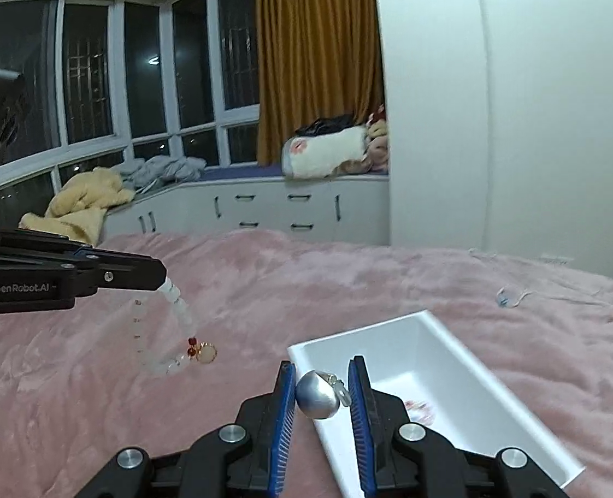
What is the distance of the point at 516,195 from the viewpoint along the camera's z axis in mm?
1117

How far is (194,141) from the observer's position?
277.6cm

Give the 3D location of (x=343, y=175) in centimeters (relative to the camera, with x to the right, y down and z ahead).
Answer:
(18.5, -38.0, 168.6)

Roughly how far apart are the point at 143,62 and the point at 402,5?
236.1 centimetres

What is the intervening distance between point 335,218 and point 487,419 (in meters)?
1.54

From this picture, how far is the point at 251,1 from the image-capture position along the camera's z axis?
2.15 meters

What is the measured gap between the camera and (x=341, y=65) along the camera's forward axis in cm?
196.6

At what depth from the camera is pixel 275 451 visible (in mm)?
67

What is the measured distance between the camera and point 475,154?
1106mm

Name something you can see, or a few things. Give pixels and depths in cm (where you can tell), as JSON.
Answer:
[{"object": "bracelet", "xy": [172, 326]}, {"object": "white tray", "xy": [497, 395], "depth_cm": 26.3}, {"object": "silver pearl earring", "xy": [318, 393], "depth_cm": 10.5}, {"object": "white cord", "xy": [507, 300]}]

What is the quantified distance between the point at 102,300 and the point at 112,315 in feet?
0.68

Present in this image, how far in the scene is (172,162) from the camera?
2.09 metres

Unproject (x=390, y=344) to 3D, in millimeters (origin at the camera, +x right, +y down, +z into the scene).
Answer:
(110, 125, 420)

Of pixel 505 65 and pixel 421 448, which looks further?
pixel 505 65

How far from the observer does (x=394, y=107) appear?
1.16 metres

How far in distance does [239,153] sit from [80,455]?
100.48 inches

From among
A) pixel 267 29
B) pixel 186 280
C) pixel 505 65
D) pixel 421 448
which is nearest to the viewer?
pixel 421 448

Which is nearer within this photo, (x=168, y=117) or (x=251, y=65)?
(x=251, y=65)
